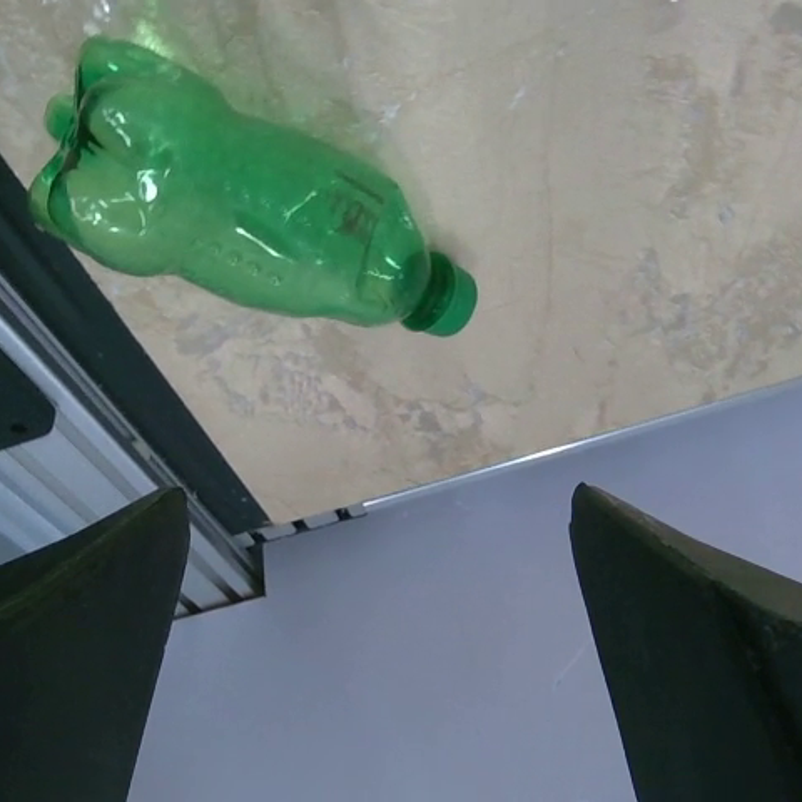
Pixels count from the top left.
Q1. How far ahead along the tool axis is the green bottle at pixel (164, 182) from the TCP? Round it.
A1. 7 cm

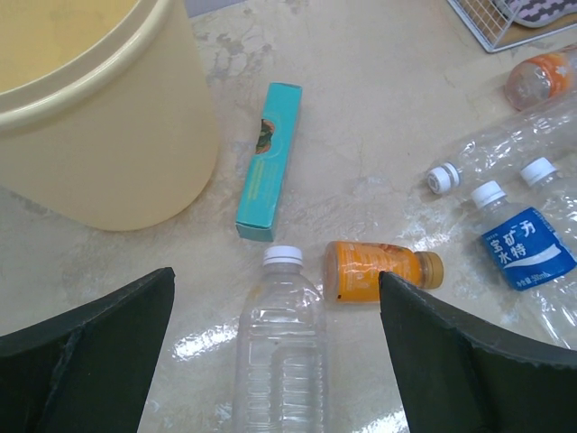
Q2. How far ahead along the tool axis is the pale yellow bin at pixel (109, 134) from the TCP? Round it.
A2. 12 cm

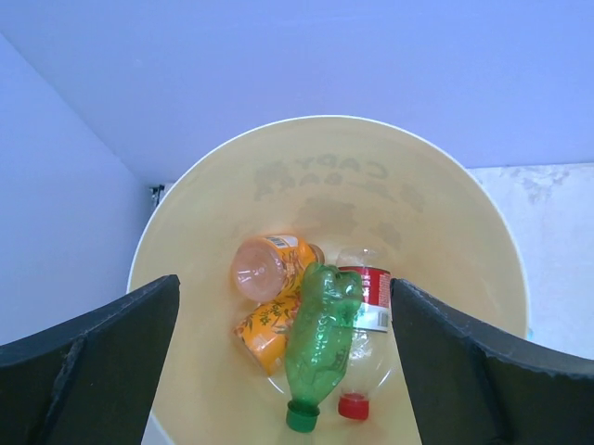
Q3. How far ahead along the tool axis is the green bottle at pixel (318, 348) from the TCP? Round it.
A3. 6 cm

